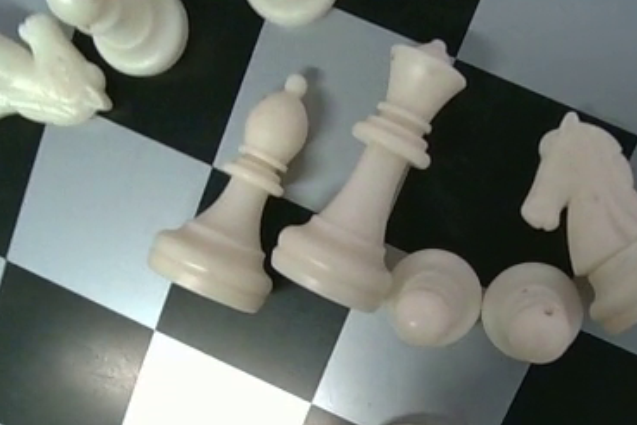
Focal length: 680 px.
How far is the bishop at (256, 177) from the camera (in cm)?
10.9
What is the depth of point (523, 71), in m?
0.106
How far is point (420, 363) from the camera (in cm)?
11.6
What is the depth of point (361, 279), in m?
0.098
